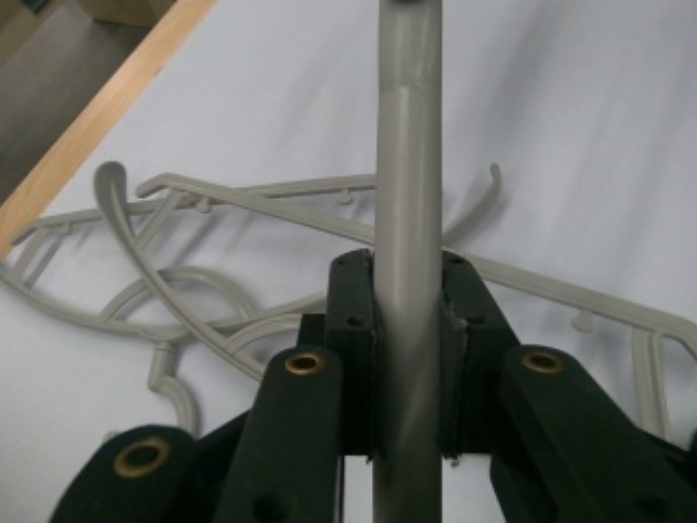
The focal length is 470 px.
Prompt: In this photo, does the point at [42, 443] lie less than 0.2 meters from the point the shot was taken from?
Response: No.

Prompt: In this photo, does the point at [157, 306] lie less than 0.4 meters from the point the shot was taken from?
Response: Yes.

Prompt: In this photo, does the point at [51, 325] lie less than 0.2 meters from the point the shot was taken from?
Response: No.

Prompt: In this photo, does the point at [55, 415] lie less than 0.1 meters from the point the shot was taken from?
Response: No.

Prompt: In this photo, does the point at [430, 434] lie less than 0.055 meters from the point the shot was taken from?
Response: No.

